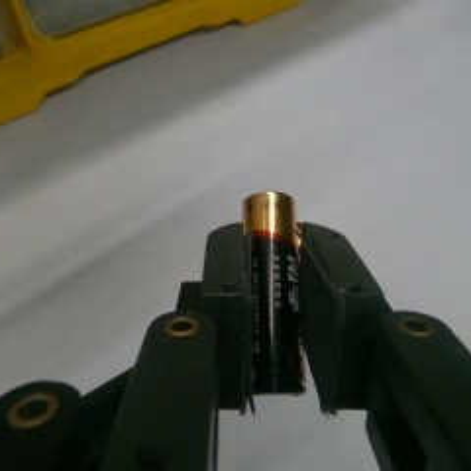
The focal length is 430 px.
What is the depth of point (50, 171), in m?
0.201
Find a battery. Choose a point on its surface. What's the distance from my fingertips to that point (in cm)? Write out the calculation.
Where the fingertips would meet: pixel (264, 264), depth ≈ 11.4 cm
Battery: pixel (269, 216), depth ≈ 9.4 cm
Ahead = object depth - fingertip depth = 9.4 - 11.4 = -2.0 cm
Right of the fingertips ≈ 0.0 cm
Down from the fingertips ≈ -1.2 cm
Distance = √(ahead² + right² + down²) = √((-2.0)² + 0.0² + (-1.2)²) = 2.3 cm
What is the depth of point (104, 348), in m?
0.161
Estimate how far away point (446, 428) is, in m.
0.051
